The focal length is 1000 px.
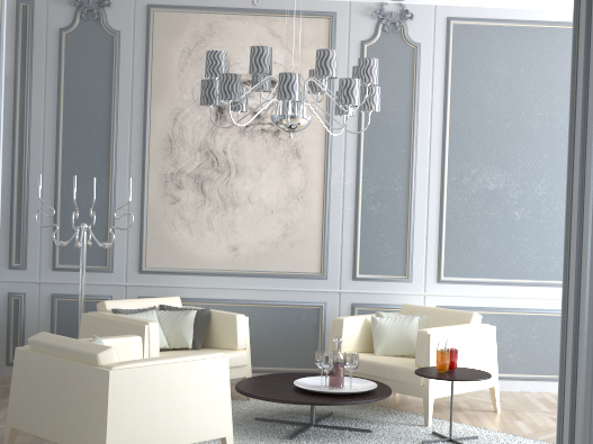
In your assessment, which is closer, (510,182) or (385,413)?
(385,413)

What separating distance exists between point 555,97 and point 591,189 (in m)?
3.77

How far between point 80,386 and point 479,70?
12.2ft

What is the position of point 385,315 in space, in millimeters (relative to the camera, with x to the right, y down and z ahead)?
(575, 603, 6419)

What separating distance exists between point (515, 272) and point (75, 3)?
3532 millimetres

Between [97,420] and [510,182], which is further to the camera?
[510,182]

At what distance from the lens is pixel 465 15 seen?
6.84 meters

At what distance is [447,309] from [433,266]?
0.59 meters

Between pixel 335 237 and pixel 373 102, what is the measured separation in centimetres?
164

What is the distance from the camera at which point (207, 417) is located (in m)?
4.64

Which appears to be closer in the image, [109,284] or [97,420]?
[97,420]

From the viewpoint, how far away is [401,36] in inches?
270

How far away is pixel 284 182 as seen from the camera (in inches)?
271

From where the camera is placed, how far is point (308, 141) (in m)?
6.87

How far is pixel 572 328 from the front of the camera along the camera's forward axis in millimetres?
3405

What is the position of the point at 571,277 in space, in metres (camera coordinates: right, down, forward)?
(0.96, 0.19, 3.44)

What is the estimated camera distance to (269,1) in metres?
6.85

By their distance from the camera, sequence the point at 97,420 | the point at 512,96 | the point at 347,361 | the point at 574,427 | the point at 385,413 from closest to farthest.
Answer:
the point at 574,427
the point at 97,420
the point at 347,361
the point at 385,413
the point at 512,96

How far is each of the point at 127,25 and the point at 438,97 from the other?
218 centimetres

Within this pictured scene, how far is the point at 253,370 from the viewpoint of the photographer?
6.90 meters

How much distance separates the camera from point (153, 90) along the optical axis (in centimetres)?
688

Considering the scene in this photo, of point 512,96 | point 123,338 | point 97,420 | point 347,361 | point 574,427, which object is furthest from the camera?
point 512,96

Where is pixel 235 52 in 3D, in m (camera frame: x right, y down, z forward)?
(-0.41, -1.16, 6.86)
